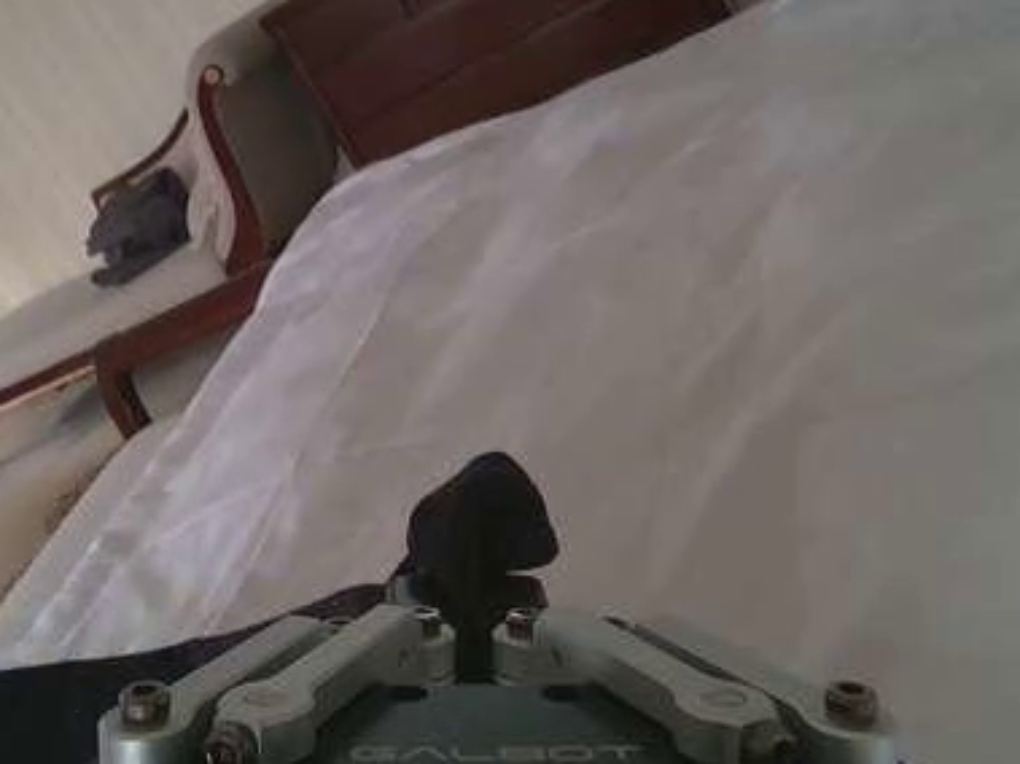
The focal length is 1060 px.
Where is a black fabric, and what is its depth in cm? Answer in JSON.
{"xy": [141, 221], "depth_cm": 340.7}
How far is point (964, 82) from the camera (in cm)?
79.6
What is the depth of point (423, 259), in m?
1.124
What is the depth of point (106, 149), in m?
3.931
